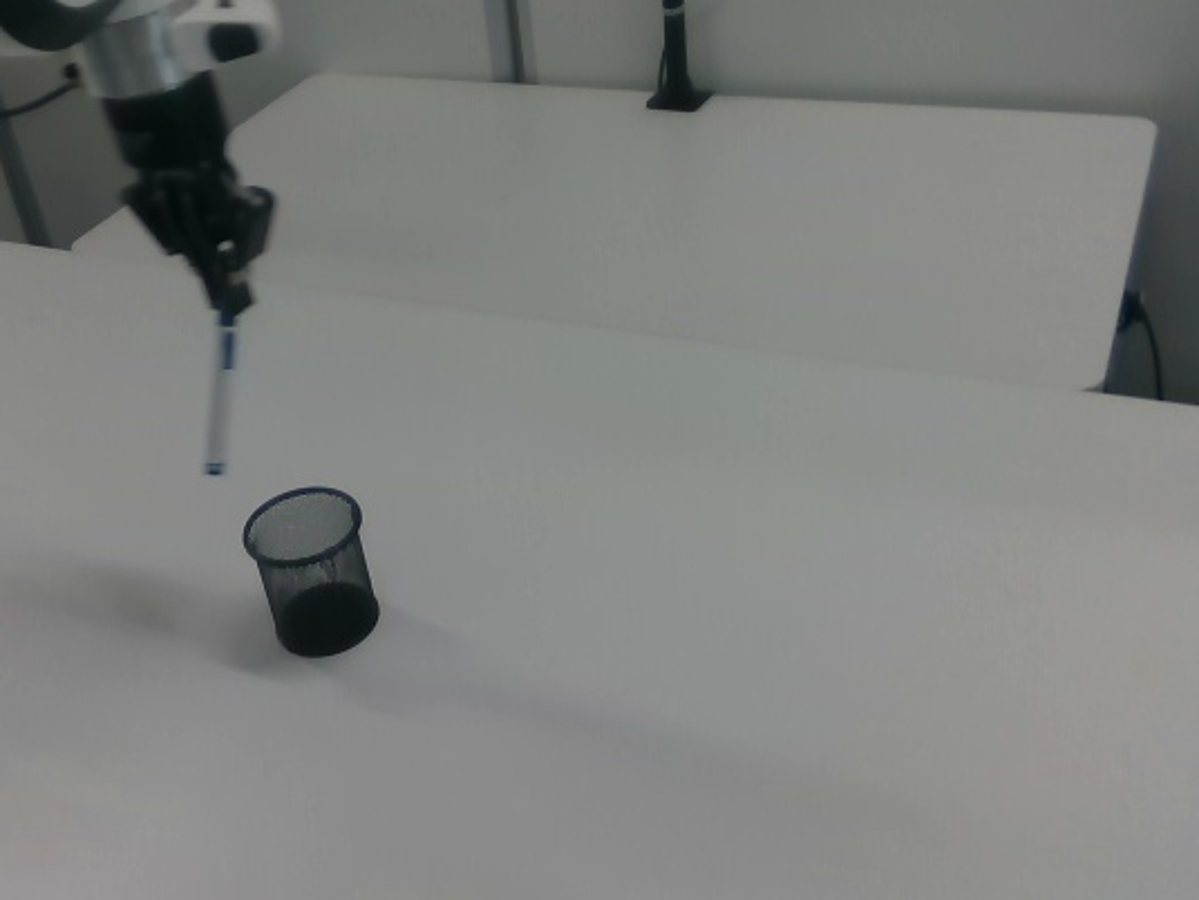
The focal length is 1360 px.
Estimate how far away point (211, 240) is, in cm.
94.2
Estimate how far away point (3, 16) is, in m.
0.74
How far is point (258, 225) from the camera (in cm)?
93.2
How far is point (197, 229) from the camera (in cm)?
94.0
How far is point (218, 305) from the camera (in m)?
1.00
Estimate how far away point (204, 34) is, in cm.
85.9
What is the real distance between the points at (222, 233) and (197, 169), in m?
0.06
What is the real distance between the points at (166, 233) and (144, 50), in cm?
16.5
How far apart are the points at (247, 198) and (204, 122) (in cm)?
5.7
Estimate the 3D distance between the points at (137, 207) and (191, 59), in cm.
15.1
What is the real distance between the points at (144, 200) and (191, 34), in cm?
15.6
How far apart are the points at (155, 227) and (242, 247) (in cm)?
8.6
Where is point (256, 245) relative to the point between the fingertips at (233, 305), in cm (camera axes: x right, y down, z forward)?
2.4, -4.0, -4.4
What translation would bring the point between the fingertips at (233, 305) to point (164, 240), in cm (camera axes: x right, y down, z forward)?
-4.7, -4.6, -1.9
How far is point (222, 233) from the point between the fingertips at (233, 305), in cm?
6.8
